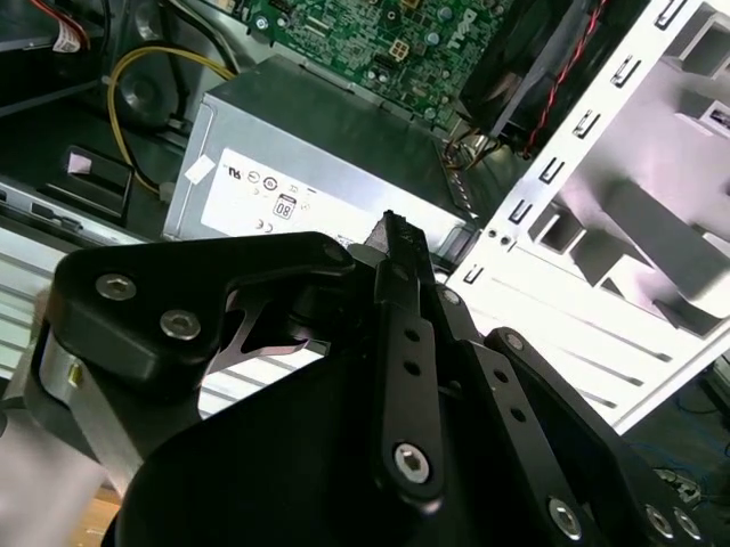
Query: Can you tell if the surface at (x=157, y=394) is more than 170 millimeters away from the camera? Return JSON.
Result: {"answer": false}
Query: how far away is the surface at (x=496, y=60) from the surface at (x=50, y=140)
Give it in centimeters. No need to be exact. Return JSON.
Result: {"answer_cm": 27}
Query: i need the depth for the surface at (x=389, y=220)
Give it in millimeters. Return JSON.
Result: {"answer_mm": 152}
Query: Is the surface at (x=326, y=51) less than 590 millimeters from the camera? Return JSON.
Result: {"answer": true}
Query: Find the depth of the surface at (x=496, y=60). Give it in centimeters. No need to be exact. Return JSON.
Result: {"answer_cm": 25}
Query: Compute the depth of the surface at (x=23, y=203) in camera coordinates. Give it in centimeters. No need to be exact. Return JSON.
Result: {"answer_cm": 21}
